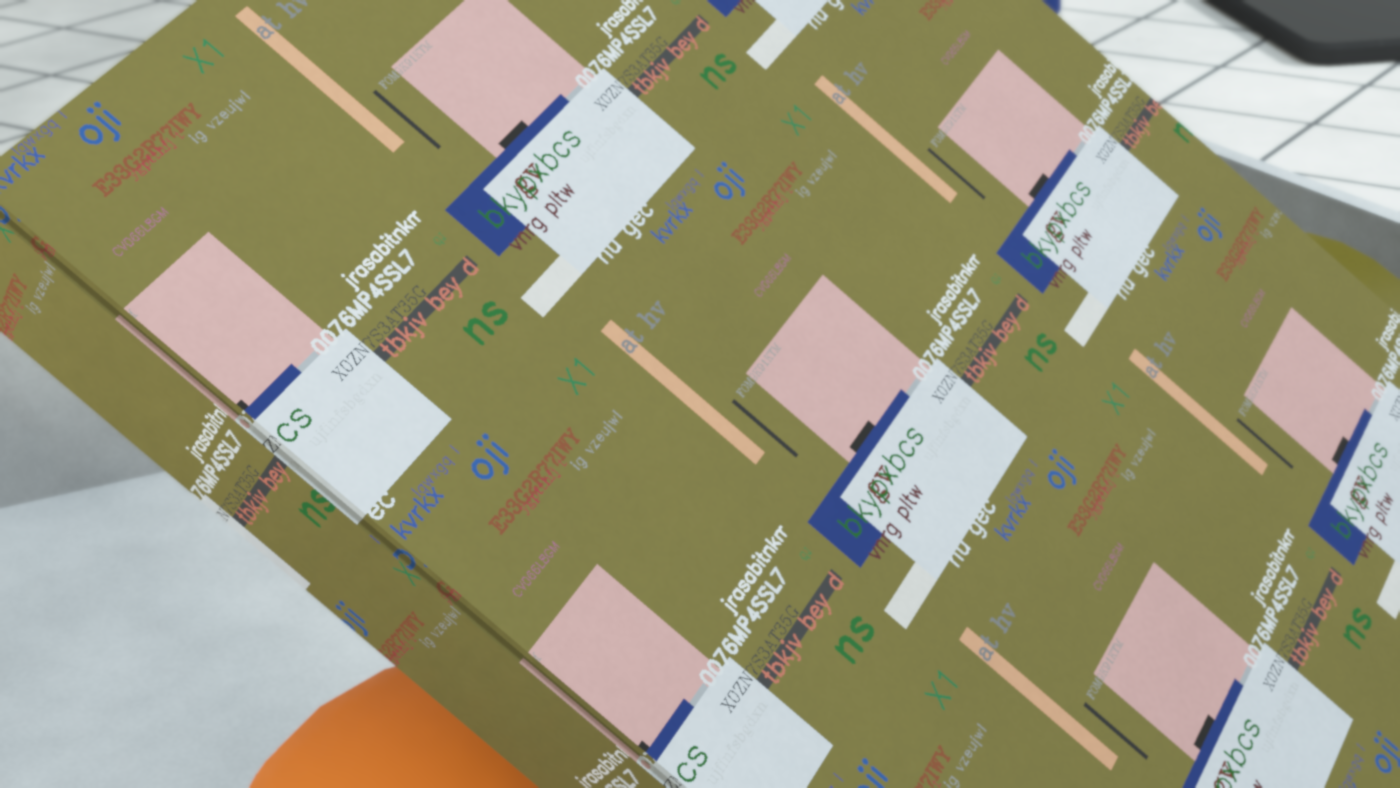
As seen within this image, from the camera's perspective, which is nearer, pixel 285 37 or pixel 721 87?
pixel 285 37

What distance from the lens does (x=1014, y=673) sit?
25.8cm

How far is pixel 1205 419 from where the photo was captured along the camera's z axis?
0.29 metres

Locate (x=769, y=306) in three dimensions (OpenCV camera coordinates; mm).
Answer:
(8, -10, 268)

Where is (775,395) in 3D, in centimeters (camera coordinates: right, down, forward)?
(0.9, 0.0, 26.2)

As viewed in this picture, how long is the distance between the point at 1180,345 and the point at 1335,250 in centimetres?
7.6

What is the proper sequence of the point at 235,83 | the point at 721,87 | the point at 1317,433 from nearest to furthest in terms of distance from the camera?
1. the point at 235,83
2. the point at 721,87
3. the point at 1317,433

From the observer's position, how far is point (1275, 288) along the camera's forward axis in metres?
0.31

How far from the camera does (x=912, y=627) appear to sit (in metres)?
0.26

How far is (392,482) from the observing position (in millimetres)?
233

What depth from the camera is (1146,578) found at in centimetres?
27.5

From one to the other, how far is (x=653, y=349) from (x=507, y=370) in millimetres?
19

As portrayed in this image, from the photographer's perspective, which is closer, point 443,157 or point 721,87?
point 443,157

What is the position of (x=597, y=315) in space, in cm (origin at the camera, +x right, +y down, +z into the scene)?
(-1.2, -0.9, 25.5)

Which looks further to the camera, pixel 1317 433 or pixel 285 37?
pixel 1317 433

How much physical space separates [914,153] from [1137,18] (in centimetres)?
60.0

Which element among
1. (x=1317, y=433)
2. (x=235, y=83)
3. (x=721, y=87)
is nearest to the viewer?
(x=235, y=83)

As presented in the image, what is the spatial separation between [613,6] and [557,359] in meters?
0.05

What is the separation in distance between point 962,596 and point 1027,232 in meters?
0.06

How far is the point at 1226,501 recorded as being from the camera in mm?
287

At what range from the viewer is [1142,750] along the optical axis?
0.26 metres

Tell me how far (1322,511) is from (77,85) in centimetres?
61.7

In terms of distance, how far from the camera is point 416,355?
0.24m
